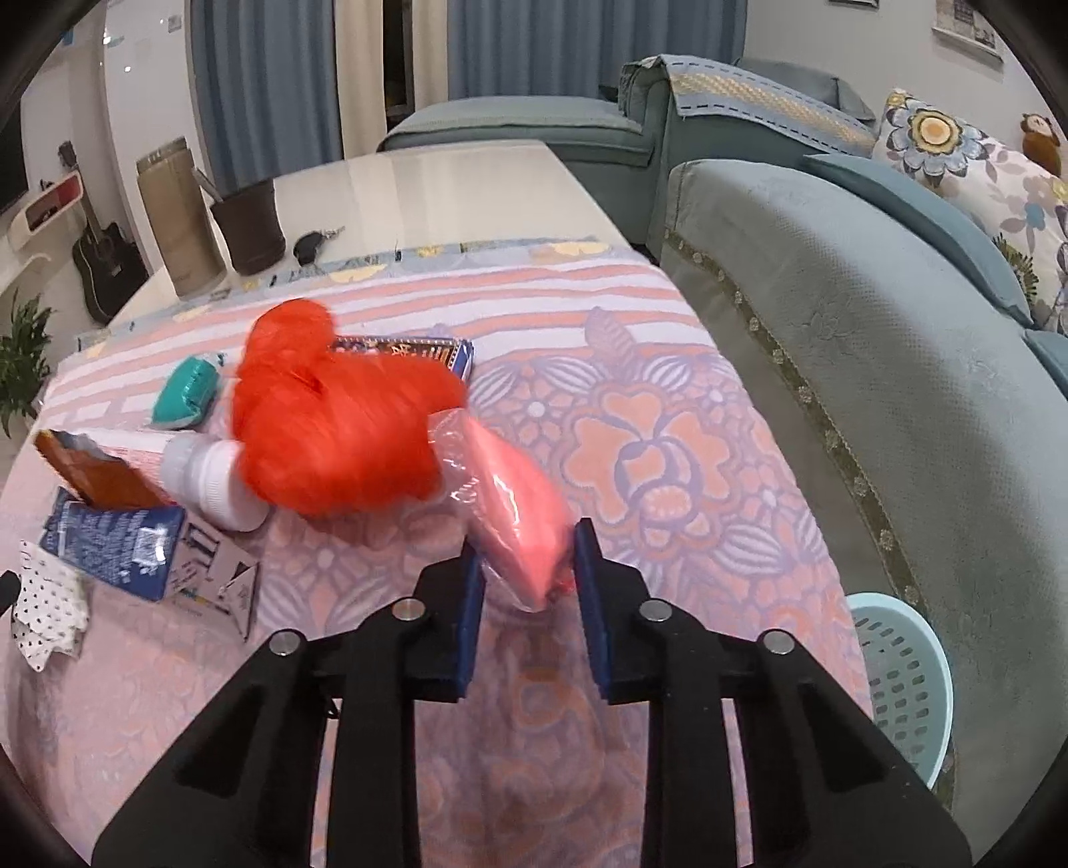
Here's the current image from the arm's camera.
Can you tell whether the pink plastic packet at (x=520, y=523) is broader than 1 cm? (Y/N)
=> Y
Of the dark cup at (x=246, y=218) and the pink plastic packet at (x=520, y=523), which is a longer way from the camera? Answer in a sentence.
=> The dark cup sits farther back.
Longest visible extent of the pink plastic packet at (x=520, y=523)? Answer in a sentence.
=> I make the pink plastic packet at (x=520, y=523) about 5.8 cm.
